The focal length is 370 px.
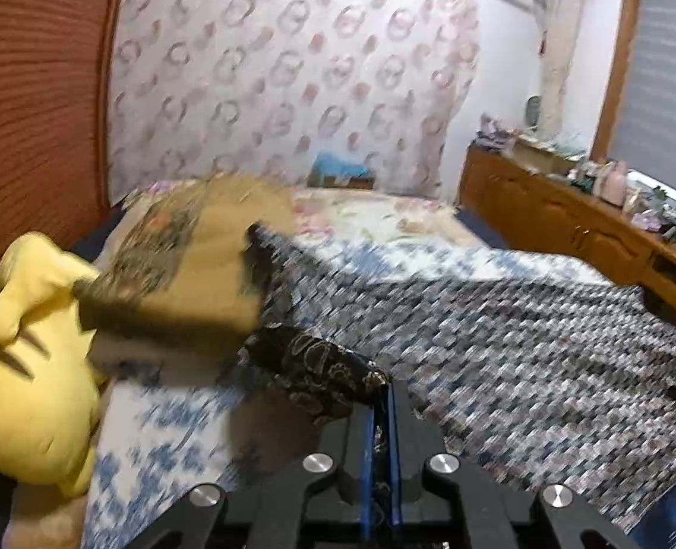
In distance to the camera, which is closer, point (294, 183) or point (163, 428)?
point (163, 428)

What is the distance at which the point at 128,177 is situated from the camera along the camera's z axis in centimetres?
189.7

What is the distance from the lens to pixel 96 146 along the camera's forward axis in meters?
0.965

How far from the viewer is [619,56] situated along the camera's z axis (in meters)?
1.356

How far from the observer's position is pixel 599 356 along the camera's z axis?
0.305 metres

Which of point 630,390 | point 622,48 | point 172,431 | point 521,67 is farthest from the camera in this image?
point 521,67

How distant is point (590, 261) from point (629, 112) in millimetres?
1031

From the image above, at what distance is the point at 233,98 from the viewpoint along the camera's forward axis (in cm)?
184.4

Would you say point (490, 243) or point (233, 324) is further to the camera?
point (490, 243)

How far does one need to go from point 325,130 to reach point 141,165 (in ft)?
3.706

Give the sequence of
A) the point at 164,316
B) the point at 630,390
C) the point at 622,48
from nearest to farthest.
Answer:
the point at 164,316 < the point at 630,390 < the point at 622,48

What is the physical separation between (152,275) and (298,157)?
1972 millimetres

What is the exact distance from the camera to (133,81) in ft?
5.334

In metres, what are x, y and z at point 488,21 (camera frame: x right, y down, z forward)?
(0.926, -1.713, 1.845)

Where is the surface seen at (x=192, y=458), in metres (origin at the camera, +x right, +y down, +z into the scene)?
(-0.089, 0.105, 0.183)

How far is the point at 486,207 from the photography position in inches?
84.90

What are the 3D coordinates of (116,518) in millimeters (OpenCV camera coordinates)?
(-125, 125, 136)

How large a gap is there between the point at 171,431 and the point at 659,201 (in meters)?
1.984

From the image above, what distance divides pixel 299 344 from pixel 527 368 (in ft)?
0.774

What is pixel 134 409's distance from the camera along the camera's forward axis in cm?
20.4

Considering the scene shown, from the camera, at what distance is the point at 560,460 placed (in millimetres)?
195

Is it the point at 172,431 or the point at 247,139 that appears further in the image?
the point at 247,139

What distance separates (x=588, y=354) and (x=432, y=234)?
3.345 ft
